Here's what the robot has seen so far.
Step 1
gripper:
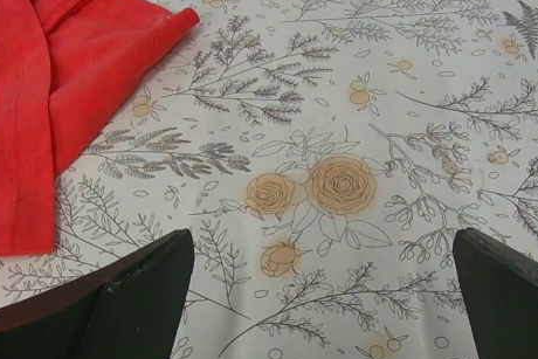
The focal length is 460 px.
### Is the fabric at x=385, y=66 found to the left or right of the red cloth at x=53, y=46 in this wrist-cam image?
right

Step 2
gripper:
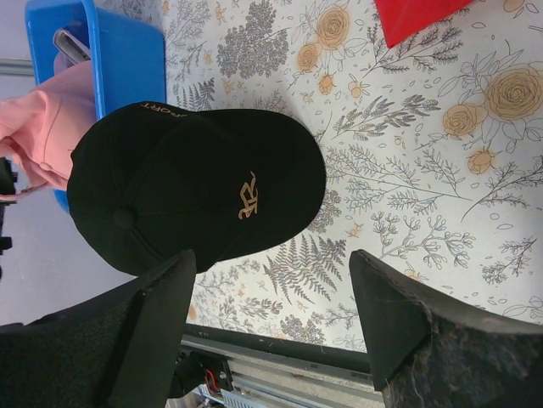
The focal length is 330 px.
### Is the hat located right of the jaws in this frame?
no

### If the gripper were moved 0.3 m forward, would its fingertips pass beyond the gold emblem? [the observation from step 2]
yes

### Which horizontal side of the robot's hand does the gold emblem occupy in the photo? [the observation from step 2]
left

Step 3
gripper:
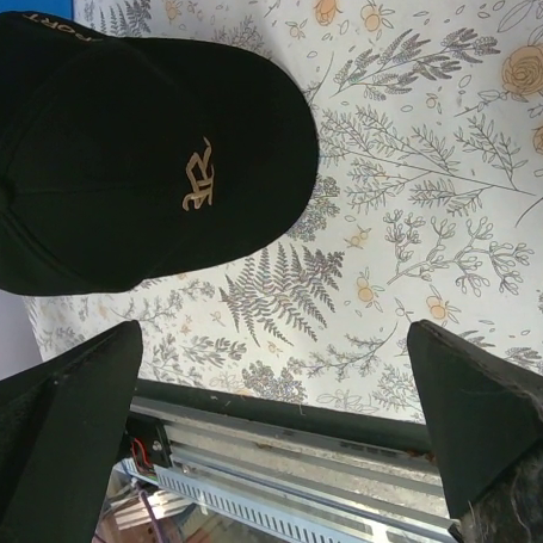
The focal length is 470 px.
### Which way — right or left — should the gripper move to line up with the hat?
left

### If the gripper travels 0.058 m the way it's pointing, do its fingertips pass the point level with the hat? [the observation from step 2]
no

